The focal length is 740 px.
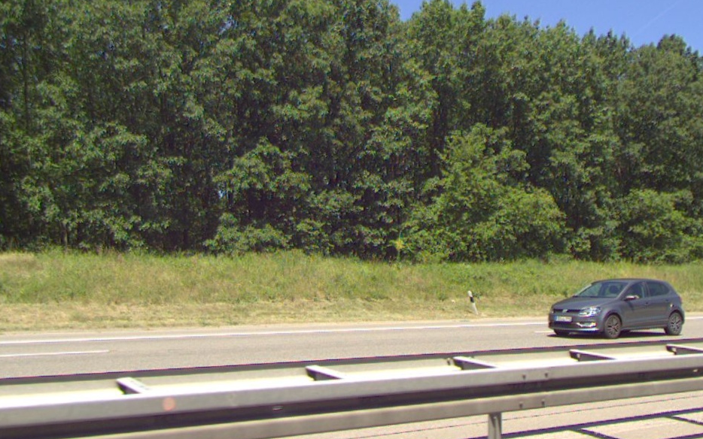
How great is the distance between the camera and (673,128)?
59.4 meters

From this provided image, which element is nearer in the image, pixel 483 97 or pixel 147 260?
pixel 147 260

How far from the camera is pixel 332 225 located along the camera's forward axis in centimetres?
4267

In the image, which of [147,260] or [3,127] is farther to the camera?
[3,127]

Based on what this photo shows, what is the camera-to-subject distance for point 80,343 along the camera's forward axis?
1473 cm

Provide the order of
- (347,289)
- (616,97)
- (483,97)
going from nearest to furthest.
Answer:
(347,289) → (483,97) → (616,97)

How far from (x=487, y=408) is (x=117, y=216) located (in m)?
33.7

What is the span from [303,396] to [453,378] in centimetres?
111

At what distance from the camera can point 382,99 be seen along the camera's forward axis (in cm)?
5430

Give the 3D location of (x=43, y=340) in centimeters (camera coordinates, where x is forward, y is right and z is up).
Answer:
(1524, -655, -248)

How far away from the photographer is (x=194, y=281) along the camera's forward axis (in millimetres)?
26420

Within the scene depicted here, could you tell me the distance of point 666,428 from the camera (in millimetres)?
6728

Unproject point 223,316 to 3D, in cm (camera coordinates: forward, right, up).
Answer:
(2416, -424, -308)

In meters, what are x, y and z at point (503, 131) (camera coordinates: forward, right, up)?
(51.67, 10.29, 5.74)

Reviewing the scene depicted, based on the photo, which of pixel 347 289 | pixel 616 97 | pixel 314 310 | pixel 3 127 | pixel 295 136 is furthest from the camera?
pixel 616 97

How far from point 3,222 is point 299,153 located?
16.7 m

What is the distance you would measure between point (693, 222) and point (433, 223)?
2635 centimetres

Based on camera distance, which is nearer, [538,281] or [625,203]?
[538,281]

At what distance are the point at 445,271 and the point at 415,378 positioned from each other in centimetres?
2950

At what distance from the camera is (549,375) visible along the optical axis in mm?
5484

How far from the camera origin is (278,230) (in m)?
40.5

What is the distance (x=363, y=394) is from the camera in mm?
4521

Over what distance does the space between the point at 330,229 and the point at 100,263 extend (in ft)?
60.9
